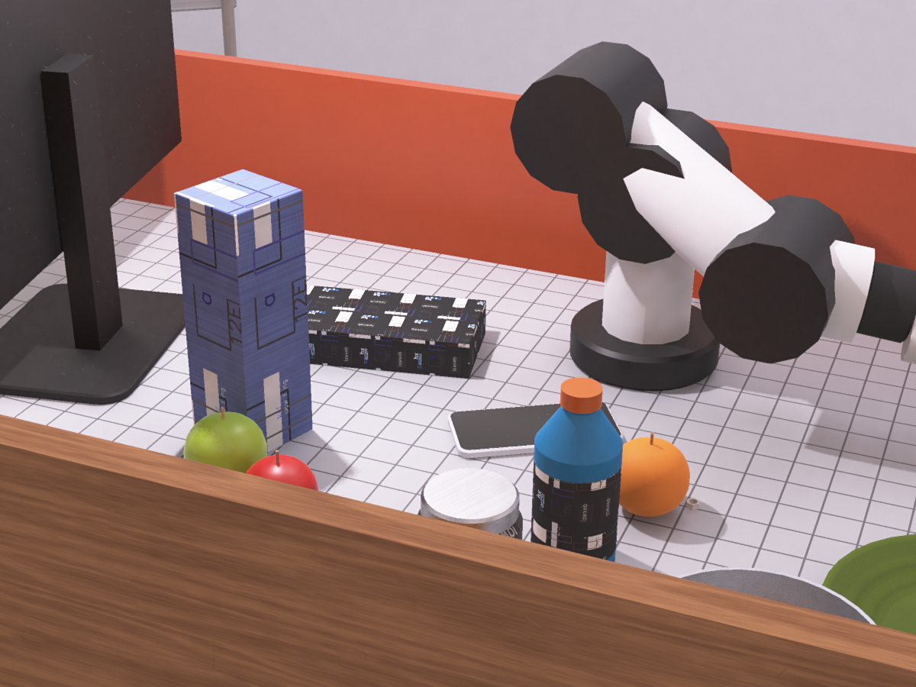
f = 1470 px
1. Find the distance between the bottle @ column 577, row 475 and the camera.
104 centimeters
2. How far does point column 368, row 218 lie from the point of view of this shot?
174 centimeters
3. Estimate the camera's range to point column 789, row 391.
135 centimeters
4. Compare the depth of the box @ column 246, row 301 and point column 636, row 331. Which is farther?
point column 636, row 331
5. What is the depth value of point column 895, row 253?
151 centimeters
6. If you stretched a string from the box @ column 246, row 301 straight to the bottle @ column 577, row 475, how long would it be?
31 centimeters
